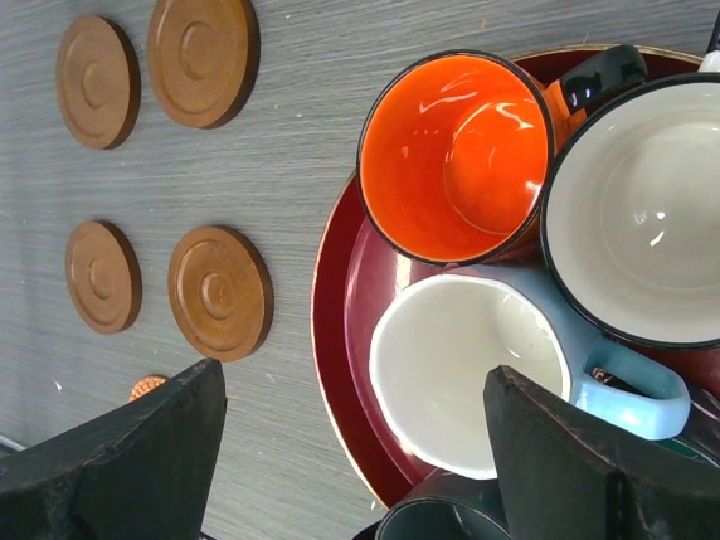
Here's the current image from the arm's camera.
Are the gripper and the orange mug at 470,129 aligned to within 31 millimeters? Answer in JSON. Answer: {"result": false}
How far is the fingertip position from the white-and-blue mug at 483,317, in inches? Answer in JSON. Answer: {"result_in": 5.9}
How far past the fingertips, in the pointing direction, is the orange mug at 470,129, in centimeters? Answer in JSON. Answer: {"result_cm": 18.1}
